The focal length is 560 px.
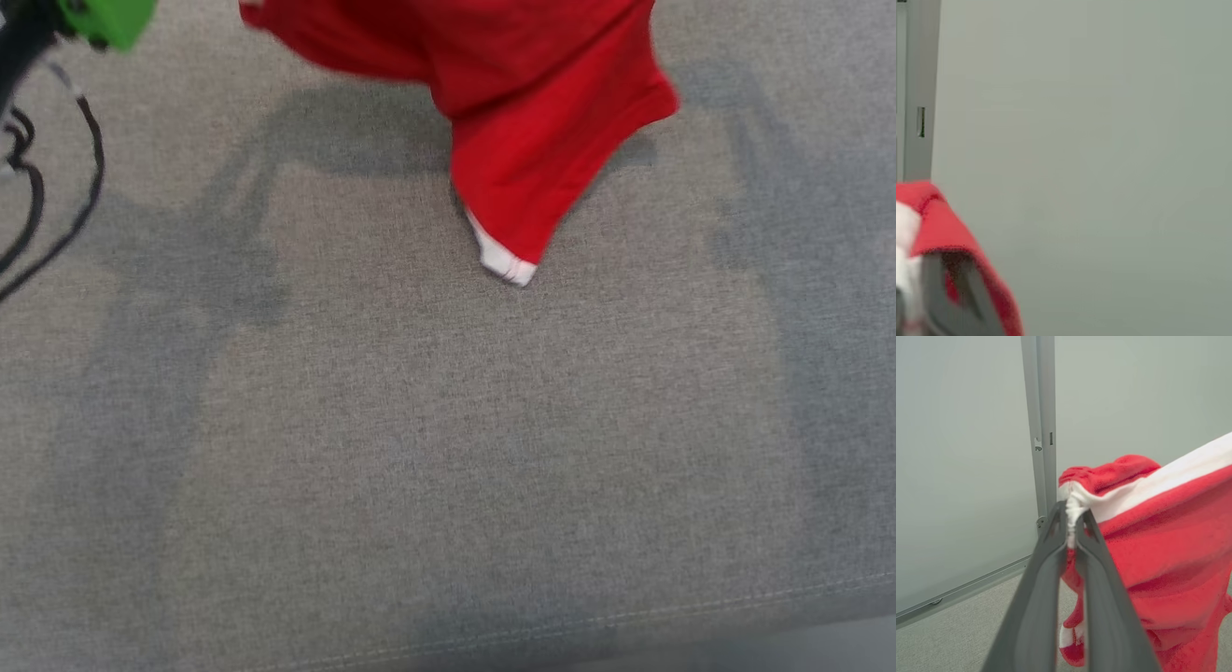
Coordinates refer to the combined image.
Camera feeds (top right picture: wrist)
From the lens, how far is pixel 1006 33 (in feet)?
1.750

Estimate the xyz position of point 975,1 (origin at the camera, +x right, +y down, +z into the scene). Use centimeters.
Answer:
(-7.8, -15.0, 51.4)

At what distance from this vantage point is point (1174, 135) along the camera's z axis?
60.3 cm

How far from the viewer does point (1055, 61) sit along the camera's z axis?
0.552 m

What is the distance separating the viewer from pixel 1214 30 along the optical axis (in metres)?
0.555

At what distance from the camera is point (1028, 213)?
633 millimetres

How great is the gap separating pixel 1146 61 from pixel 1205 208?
177 millimetres

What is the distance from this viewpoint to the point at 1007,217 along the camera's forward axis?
0.634 metres

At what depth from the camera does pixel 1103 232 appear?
2.146ft

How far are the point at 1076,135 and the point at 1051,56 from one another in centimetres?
8.6

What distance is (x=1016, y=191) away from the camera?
0.618 metres

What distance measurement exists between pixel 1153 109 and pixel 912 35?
0.784ft

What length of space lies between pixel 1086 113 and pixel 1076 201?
0.102 m

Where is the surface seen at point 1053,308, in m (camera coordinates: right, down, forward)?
(-0.013, 0.169, 0.702)

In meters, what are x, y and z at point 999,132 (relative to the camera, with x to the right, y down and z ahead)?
(-0.065, -0.036, 0.583)

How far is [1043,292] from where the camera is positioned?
0.689 m
